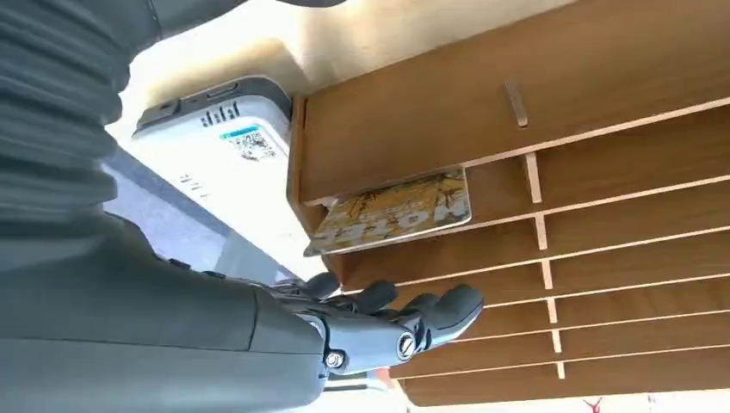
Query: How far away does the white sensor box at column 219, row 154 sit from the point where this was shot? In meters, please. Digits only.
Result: 0.198
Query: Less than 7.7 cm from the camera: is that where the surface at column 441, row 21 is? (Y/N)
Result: N
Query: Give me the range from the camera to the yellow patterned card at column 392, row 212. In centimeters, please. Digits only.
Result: 13.8
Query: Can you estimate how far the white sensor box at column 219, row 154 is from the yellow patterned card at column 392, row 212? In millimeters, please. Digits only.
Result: 111
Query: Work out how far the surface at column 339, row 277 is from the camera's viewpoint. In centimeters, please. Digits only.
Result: 19.3
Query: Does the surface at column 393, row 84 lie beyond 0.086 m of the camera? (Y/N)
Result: Y
